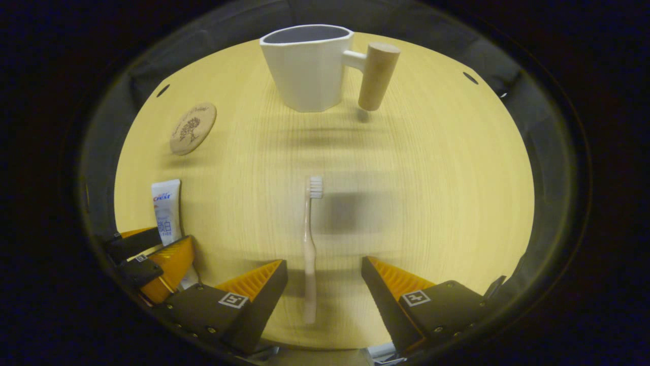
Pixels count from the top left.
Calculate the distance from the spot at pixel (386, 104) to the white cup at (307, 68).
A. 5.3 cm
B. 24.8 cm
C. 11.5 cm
C
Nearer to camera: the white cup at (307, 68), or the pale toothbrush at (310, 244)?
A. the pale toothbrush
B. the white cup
B
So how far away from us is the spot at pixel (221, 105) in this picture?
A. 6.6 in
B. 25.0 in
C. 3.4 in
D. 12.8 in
A
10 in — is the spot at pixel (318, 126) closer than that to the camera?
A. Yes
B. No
A
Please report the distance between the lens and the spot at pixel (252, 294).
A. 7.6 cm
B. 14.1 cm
A
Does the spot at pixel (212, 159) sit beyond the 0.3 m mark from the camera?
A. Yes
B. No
B
